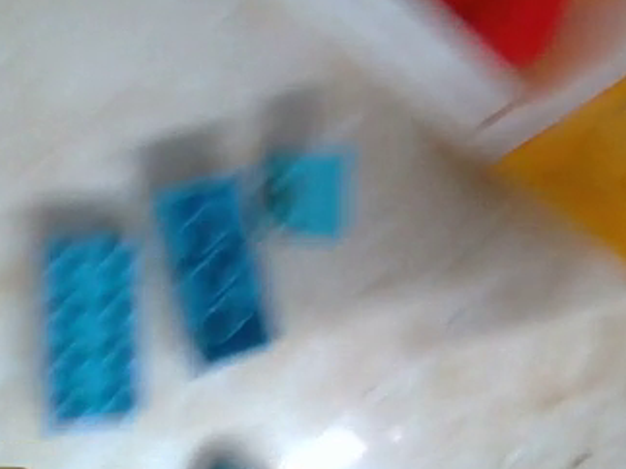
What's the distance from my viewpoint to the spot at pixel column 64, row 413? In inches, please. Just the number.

9.7

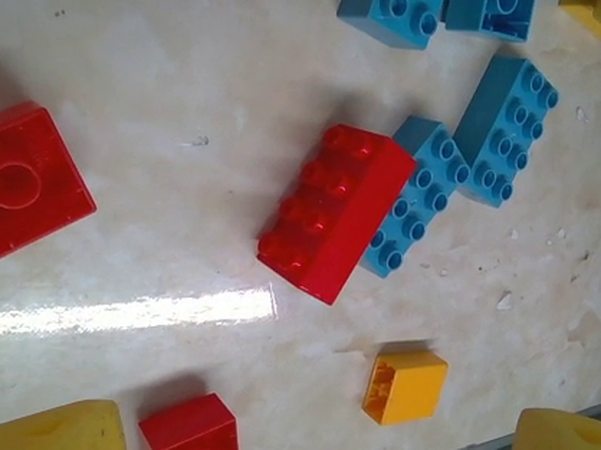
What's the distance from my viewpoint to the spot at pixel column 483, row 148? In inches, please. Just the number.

9.9

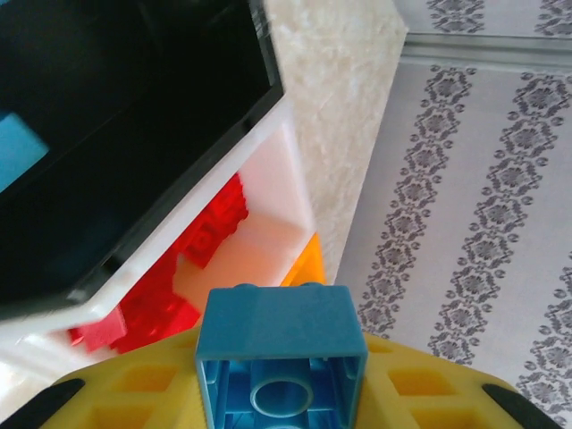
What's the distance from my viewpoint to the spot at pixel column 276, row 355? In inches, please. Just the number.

2.4

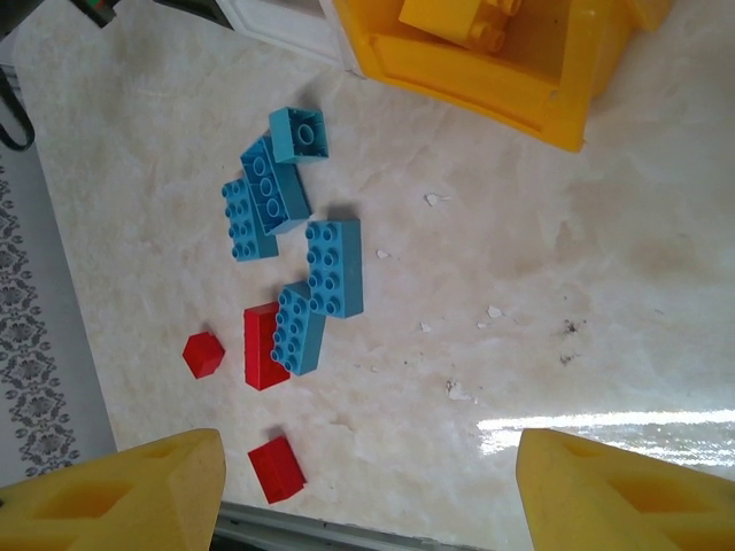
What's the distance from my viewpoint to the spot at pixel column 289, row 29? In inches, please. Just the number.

10.2

